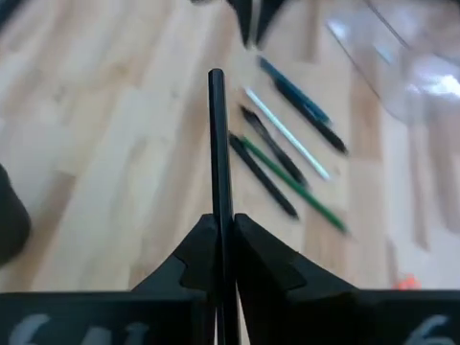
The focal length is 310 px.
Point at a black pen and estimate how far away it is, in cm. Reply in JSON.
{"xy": [252, 119], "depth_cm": 40.8}
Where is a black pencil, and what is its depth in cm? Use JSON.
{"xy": [305, 111], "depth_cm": 41.5}
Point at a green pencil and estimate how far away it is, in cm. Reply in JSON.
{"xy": [271, 164], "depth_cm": 37.7}
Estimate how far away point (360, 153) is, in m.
0.392
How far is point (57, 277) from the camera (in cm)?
31.6
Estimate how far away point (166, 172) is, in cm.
37.5
